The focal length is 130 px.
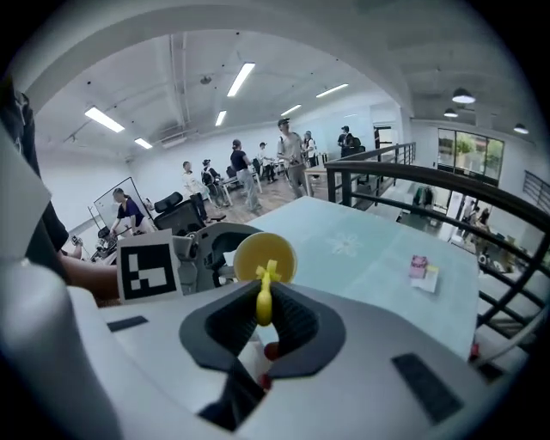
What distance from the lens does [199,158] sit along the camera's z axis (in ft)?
15.564

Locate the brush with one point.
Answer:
[264,296]

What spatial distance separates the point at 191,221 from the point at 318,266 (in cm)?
152.5

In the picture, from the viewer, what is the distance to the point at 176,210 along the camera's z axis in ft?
4.485

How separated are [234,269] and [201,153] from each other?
19.574 feet

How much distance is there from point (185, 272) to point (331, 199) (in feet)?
3.858

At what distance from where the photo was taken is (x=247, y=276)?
0.168 meters

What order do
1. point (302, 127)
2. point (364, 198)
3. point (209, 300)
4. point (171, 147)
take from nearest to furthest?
1. point (209, 300)
2. point (364, 198)
3. point (171, 147)
4. point (302, 127)

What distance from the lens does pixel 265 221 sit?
888 millimetres

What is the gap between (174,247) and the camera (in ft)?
0.433

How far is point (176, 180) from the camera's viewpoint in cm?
455.8

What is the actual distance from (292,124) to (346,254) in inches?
260.20

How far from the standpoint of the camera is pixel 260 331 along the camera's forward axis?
30.5 cm

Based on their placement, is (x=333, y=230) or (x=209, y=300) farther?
(x=333, y=230)

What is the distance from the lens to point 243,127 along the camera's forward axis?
4943 mm

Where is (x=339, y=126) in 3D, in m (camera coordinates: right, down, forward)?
(2.634, -3.406, 3.861)

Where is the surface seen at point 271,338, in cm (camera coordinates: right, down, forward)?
(1.2, 32.5, 28.1)

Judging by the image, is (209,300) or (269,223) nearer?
(209,300)
